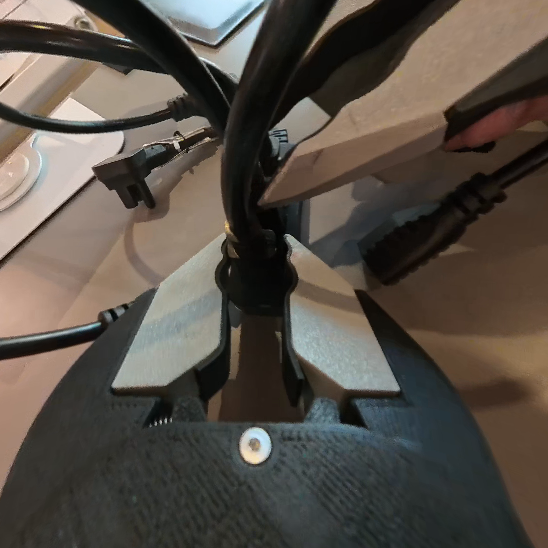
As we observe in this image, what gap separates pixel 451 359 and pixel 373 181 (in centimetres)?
12.1

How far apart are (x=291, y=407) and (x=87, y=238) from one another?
205mm

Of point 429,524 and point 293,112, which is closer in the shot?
point 429,524

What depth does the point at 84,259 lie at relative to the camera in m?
0.204

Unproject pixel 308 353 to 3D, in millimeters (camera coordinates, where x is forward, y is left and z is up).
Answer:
(74, -9, -21)

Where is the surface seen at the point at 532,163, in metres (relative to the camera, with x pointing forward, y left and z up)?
(0.132, -0.123, 0.053)

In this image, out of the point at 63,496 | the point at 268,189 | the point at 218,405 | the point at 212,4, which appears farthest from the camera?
the point at 212,4

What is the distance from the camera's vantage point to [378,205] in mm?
184

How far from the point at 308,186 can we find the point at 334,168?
0.035ft

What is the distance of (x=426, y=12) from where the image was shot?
9.5cm

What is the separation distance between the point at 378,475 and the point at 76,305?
218 millimetres

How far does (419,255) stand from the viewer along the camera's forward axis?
0.138 metres

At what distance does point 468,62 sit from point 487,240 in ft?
0.410

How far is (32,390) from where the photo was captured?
0.171 metres

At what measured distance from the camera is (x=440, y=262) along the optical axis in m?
0.164

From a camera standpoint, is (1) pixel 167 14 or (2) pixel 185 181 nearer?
(2) pixel 185 181

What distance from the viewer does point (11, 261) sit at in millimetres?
214

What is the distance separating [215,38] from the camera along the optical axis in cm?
28.1

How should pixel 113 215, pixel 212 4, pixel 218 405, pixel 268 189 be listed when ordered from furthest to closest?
pixel 212 4
pixel 113 215
pixel 218 405
pixel 268 189

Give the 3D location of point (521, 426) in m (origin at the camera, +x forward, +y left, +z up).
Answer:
(0.132, -0.113, -0.069)

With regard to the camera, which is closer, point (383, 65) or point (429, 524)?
point (429, 524)

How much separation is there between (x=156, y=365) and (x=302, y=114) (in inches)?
9.16

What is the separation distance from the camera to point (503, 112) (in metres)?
0.096
